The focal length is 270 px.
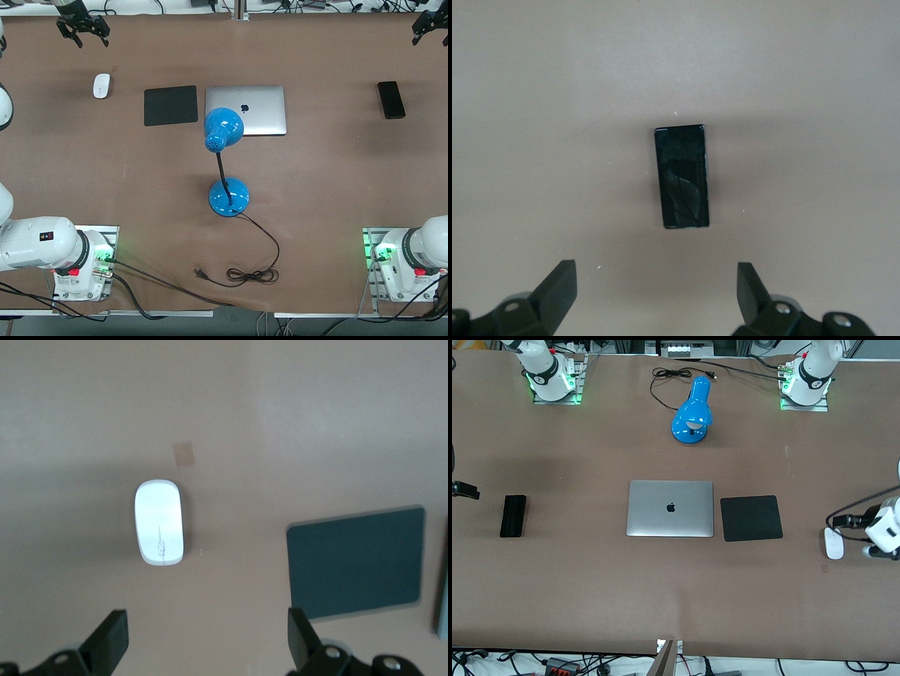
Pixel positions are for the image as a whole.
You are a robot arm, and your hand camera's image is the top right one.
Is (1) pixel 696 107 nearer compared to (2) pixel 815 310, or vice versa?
(1) pixel 696 107

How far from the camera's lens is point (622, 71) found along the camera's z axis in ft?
1.240

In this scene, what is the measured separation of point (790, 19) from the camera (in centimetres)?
35.6

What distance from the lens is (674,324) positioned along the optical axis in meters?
0.485

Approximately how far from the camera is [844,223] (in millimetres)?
428

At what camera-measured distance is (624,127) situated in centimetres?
39.9

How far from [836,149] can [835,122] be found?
0.131 ft

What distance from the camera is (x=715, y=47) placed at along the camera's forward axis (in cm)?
36.7

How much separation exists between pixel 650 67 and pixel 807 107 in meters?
0.227

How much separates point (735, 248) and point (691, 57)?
300 millimetres

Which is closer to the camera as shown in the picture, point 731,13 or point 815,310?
point 731,13

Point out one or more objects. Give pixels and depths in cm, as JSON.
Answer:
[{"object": "glossy rectangular phone", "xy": [682, 177], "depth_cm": 40.6}]

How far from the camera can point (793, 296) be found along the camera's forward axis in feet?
1.523

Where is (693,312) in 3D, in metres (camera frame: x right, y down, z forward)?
(0.030, 0.255, 0.478)

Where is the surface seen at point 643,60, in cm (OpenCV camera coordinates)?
(-4.4, -14.7, 37.4)

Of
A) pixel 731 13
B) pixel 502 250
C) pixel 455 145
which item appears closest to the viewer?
pixel 731 13

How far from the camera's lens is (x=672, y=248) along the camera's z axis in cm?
44.7

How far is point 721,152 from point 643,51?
0.585ft
